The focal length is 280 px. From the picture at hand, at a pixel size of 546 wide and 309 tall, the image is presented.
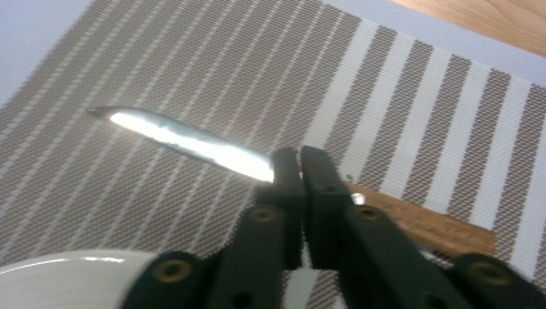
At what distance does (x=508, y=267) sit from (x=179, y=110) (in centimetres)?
14.4

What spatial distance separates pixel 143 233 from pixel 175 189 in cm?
2.5

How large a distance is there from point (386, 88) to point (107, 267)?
154 millimetres

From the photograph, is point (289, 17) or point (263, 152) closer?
point (263, 152)

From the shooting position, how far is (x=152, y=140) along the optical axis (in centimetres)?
14.6

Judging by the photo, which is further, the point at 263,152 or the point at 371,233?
the point at 263,152

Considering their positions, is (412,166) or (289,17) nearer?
(412,166)

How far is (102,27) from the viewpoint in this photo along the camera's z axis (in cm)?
16.6

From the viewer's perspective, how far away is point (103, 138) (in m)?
0.146

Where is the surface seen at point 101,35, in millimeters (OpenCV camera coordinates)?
(-101, -70, 164)

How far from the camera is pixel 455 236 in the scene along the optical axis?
122 mm

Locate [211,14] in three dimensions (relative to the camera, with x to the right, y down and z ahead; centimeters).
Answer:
(-3.7, -8.4, 16.9)

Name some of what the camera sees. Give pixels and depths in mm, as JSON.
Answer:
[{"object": "wooden handle", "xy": [428, 227], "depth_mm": 123}, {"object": "shiny blade", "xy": [183, 140], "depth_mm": 146}, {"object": "mat", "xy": [224, 77], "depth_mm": 157}]

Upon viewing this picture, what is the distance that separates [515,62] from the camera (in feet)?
0.530

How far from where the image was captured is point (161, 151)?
144mm

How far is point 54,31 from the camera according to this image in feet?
0.540

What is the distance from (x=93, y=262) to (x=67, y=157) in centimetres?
7.3

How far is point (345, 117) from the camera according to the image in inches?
5.92
